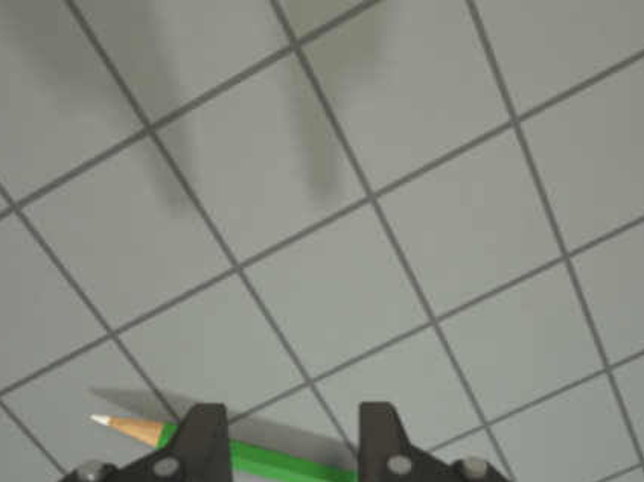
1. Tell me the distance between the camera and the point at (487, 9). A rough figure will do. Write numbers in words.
Fourteen centimetres.
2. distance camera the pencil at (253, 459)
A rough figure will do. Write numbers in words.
Seventeen centimetres.
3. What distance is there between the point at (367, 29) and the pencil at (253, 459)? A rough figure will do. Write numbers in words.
Fourteen centimetres.
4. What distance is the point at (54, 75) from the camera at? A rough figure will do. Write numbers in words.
Fifteen centimetres.
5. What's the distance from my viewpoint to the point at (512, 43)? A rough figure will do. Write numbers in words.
Fifteen centimetres.
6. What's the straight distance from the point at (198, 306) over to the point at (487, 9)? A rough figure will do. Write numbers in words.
Twelve centimetres.
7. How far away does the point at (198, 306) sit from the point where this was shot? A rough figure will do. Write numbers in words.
Sixteen centimetres.
